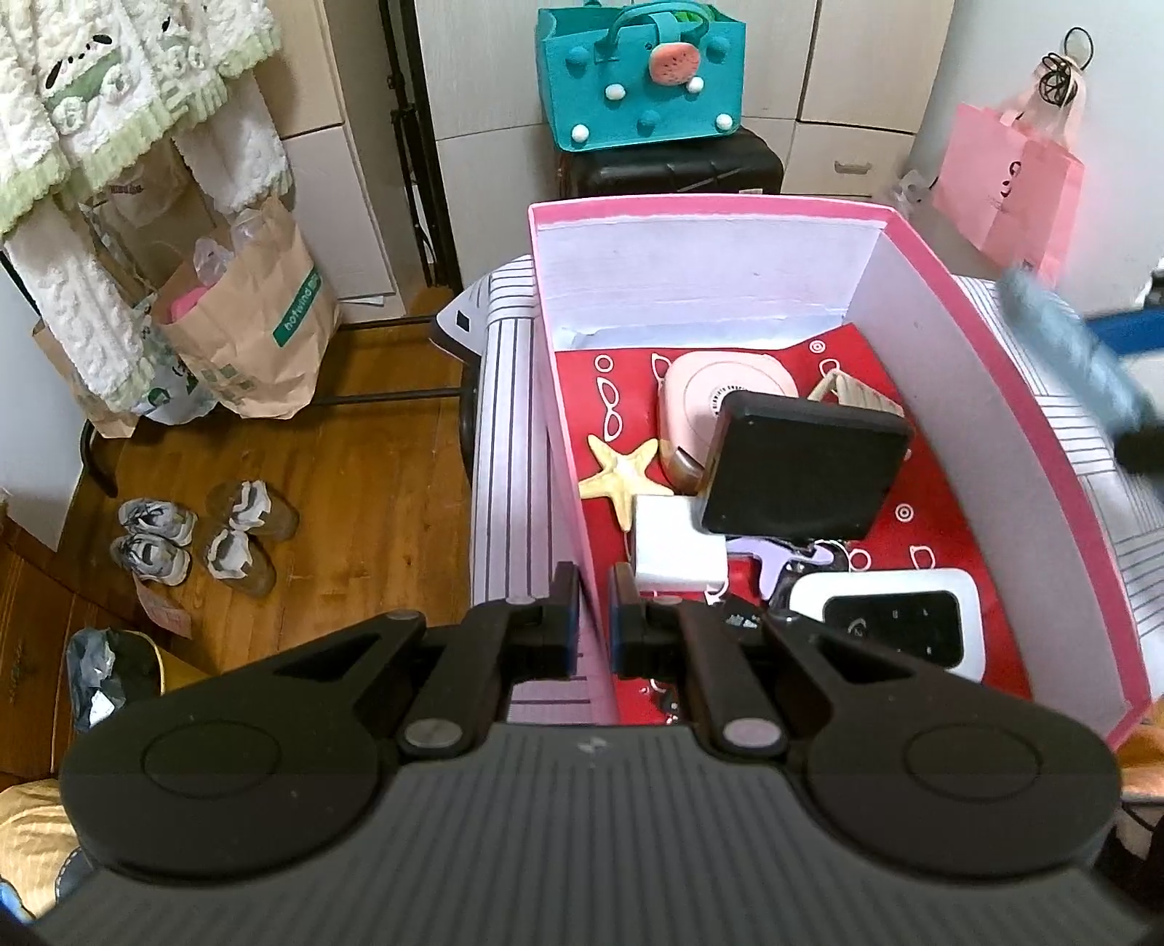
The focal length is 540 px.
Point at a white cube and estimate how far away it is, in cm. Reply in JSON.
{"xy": [676, 546], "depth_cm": 23.1}
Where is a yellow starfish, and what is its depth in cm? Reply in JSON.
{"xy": [618, 473], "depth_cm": 26.0}
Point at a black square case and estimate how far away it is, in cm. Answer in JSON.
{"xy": [800, 469], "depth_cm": 21.1}
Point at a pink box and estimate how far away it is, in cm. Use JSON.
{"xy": [1018, 407], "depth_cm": 18.6}
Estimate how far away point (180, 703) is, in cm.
5.4
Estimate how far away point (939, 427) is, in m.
0.246
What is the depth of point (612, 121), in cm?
68.6
